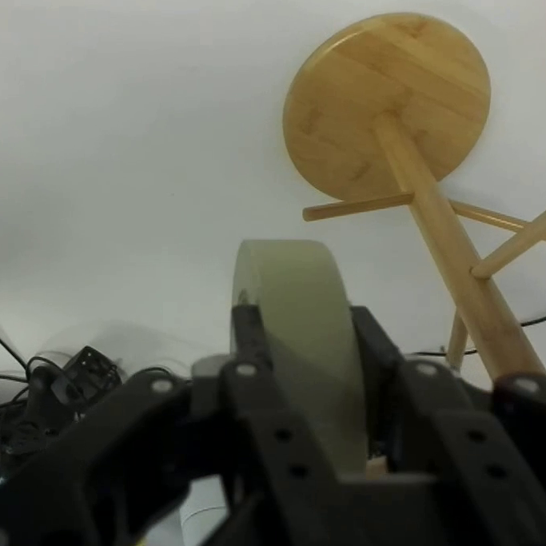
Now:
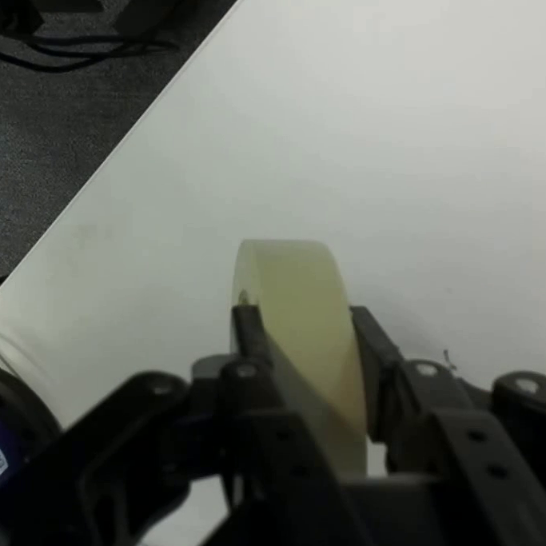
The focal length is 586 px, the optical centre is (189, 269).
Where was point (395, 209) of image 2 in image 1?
[131, 14]
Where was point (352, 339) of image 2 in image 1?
on the gripper
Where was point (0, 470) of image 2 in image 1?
out of view
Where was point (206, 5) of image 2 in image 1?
out of view
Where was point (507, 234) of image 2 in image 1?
[212, 11]
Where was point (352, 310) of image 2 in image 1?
on the gripper
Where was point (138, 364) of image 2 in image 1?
out of view
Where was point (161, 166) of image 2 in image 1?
out of view
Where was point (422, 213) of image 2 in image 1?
[151, 12]
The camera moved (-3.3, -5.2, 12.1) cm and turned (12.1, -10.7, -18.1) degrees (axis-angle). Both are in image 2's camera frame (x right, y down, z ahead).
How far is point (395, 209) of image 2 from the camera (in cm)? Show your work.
Same point in image 1: (131, 14)
Lens distortion: small
Corrected for the turn = (131, 14) rotated by (-12.1, 10.7, 18.1) degrees = (298, 159)
Disparity in x = 298 - 395 = -97 px
Pixels from centre = 298 - 189 = 109 px
Depth = (focal length * move right - pixels from centre * move ahead) / disparity = (586 * (-3.3) - 109 * 12.1) / (-97) = (-1933.8 - 1318.9) / (-97) = -3252.7 / (-97) = 33.5 cm
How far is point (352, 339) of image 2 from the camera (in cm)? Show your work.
Same point in image 1: it moves with the camera, so can't triangulate
Depth: about 15.7 cm
